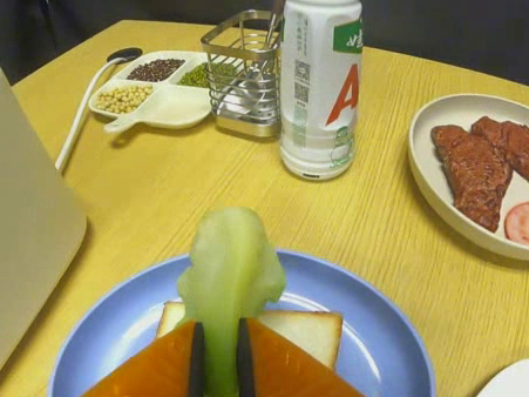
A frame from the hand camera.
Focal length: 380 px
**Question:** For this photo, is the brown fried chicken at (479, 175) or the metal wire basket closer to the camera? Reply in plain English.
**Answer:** Pretty sure it's the brown fried chicken.

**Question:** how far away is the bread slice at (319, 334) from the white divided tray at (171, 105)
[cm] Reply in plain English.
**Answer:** 30.4 cm

